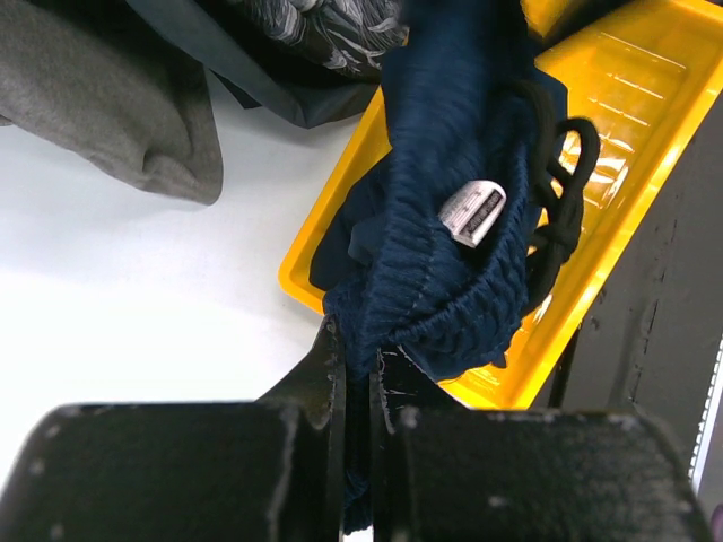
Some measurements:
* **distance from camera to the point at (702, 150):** 0.397 m
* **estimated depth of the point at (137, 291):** 0.498 m
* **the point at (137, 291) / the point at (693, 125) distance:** 0.556 m
